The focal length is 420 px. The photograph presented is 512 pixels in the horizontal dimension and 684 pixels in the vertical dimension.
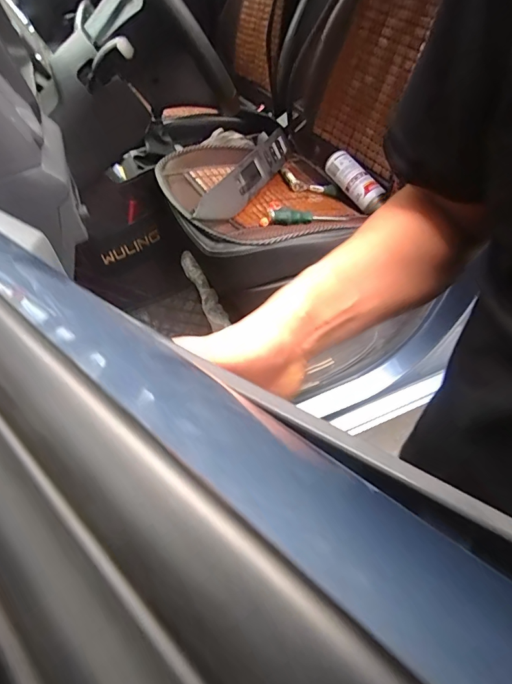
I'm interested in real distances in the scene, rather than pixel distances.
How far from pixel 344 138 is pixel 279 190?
0.213m

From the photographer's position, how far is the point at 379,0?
0.857m

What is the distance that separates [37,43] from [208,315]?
74.3 cm

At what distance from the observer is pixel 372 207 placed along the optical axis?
920mm

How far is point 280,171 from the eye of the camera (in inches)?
39.49

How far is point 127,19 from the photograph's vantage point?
560mm

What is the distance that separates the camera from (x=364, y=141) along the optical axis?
37.43 inches

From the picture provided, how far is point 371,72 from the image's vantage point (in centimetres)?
90.0

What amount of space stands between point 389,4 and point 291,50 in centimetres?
39.9

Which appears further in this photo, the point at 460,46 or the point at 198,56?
the point at 198,56

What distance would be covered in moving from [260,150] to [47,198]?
589mm

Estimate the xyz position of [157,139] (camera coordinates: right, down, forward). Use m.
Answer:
(-0.251, -0.514, 1.056)

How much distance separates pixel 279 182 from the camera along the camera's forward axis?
3.189ft

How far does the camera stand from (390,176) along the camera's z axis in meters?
0.915

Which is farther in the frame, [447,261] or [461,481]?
[447,261]

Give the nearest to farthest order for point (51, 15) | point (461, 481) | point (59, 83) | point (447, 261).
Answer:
point (461, 481), point (447, 261), point (59, 83), point (51, 15)

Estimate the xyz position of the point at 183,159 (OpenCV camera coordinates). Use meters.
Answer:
(-0.174, -0.436, 0.990)

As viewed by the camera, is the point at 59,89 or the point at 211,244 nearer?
the point at 59,89

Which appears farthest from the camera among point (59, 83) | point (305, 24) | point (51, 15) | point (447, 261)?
point (51, 15)

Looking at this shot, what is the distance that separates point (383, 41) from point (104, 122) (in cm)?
61.3

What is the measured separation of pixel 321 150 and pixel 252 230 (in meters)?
0.553

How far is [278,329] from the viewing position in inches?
10.36

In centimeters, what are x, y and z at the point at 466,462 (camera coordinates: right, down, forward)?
(14.1, 8.0, 27.7)
